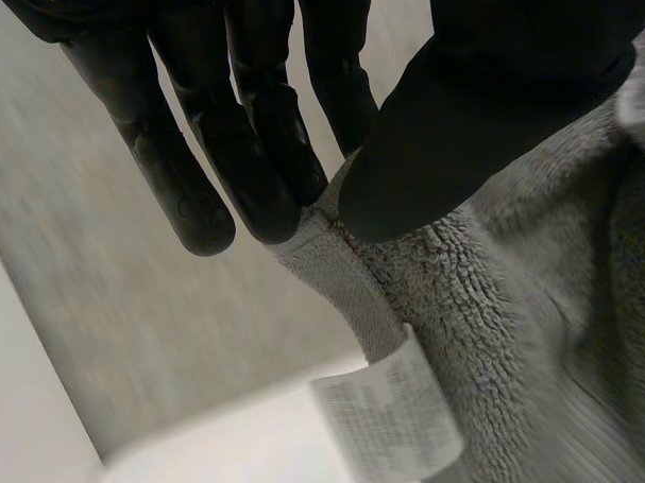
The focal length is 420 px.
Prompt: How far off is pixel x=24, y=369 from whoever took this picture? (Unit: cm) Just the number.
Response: 58.4

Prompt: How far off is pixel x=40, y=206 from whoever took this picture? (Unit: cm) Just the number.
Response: 62.7

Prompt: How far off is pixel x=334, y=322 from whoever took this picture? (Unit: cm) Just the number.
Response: 72.3

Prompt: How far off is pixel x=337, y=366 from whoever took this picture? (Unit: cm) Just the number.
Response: 72.3

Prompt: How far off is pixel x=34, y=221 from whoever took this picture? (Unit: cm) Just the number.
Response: 62.8

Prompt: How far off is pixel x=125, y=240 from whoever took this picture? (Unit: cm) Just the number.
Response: 65.2

